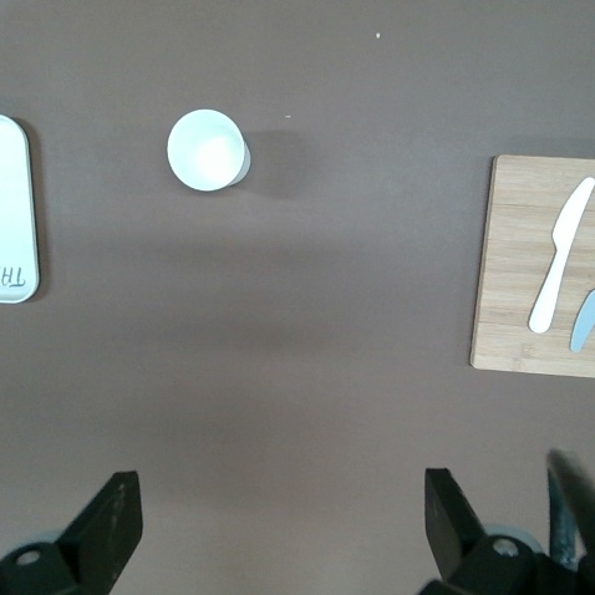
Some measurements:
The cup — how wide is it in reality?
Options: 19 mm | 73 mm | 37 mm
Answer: 73 mm
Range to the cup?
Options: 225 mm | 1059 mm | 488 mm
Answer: 488 mm
